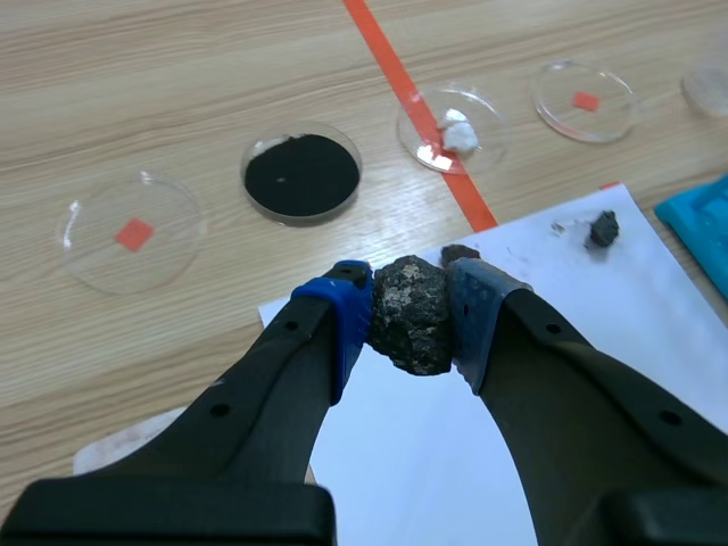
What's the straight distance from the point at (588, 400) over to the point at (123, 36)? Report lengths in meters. My estimate is 0.442 meters.
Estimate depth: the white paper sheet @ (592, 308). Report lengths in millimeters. Approximately 300 millimeters.
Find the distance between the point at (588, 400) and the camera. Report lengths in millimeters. Depth: 80 millimeters.
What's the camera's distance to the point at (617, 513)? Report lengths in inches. Depth: 1.9 inches.
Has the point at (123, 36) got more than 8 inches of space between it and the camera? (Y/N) Y.
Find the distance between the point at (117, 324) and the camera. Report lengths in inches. The depth is 10.5 inches.
